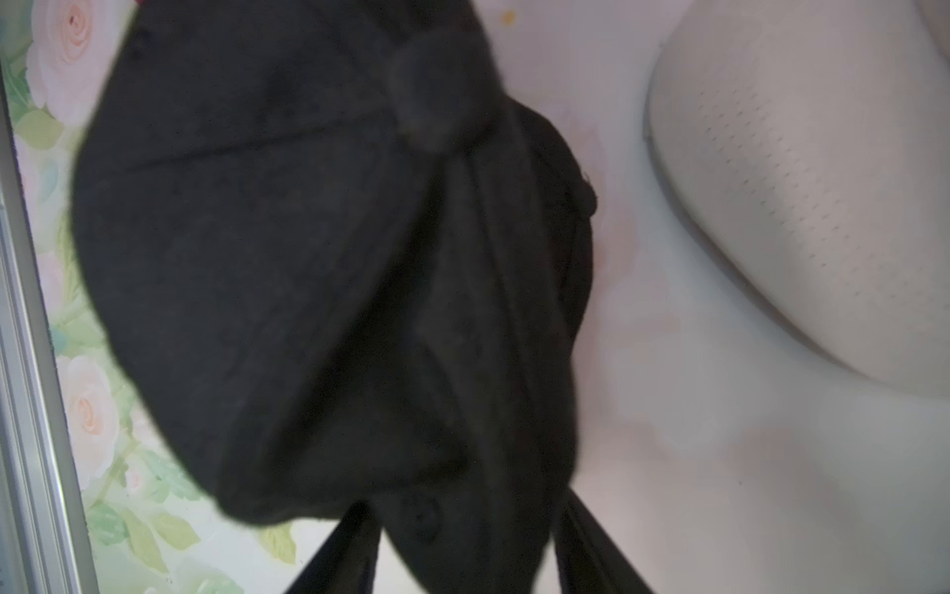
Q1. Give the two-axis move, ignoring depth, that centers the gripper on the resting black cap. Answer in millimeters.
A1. Go 24 millimetres to the left and 74 millimetres up.

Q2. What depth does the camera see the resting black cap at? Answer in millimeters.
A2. 57 millimetres.

